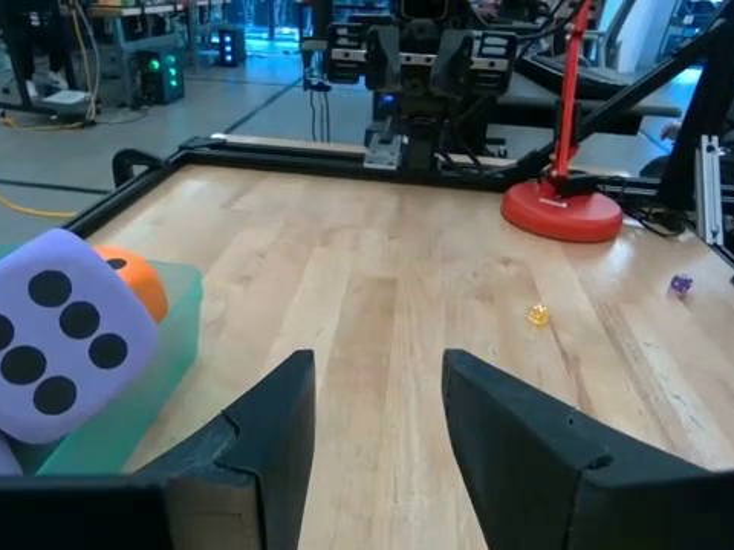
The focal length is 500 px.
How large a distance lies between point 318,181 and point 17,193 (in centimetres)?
274.6

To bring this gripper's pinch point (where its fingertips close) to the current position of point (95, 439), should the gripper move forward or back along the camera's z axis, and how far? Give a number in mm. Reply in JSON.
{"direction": "forward", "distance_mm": 131}

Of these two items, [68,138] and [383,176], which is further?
[68,138]

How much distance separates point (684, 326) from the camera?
47.1cm

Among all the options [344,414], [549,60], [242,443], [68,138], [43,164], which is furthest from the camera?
[68,138]

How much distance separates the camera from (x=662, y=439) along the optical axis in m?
0.345

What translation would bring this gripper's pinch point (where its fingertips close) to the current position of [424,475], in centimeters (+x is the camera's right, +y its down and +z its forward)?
(3.2, 10.2, 19.2)

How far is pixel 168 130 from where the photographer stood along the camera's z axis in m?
3.878

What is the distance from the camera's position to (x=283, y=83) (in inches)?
193.51

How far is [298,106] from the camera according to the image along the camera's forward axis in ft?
14.650

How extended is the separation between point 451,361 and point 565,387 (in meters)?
0.321

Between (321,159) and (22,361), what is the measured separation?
63.2 cm

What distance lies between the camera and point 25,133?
3.625 metres

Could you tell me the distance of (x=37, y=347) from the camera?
0.184 m

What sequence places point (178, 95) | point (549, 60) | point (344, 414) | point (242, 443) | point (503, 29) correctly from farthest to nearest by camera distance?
point (178, 95)
point (549, 60)
point (503, 29)
point (344, 414)
point (242, 443)

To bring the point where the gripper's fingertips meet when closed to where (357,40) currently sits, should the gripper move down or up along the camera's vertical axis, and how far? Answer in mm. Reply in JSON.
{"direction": "up", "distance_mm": 250}

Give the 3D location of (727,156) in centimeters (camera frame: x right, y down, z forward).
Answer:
(102.1, -33.7, 147.3)

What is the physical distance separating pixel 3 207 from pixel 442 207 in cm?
276.5

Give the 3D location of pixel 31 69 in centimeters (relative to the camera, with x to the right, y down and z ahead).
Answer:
(-282.5, -173.4, 395.8)

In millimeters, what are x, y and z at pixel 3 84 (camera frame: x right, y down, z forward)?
(-3418, -1795, 4404)

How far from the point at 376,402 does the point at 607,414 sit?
164mm

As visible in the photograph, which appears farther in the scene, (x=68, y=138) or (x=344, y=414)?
(x=68, y=138)

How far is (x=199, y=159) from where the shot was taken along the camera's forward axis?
2.508 ft

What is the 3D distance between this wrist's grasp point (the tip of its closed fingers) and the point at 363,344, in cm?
30.1

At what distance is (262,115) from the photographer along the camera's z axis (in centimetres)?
413.7

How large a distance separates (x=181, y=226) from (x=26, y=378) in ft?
1.347

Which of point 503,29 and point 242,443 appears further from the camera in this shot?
point 503,29
